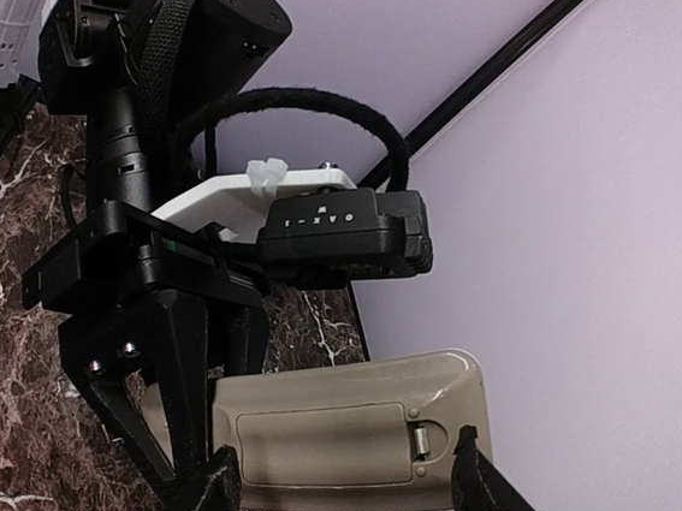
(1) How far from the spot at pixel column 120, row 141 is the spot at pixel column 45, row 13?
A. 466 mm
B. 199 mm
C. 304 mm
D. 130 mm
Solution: D.
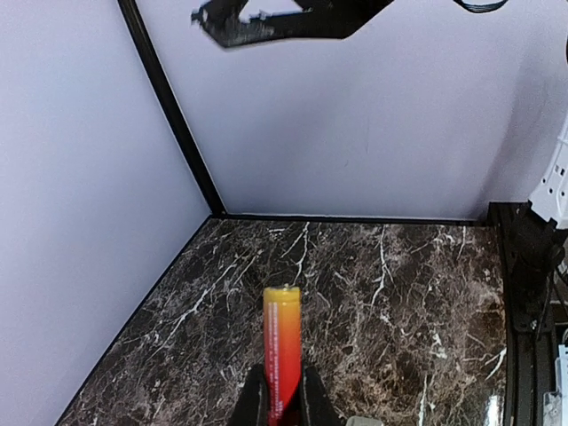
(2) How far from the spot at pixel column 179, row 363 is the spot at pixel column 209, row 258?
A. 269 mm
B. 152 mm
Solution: A.
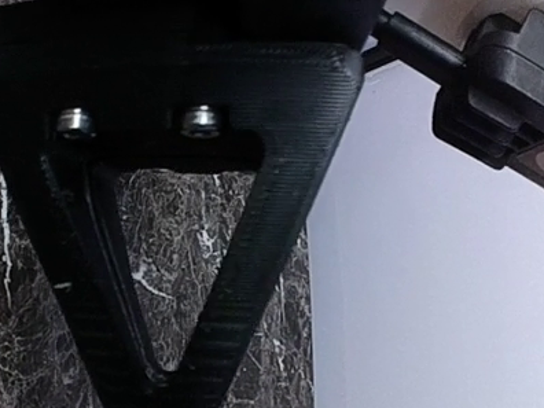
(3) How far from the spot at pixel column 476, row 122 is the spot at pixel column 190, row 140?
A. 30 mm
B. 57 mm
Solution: B.
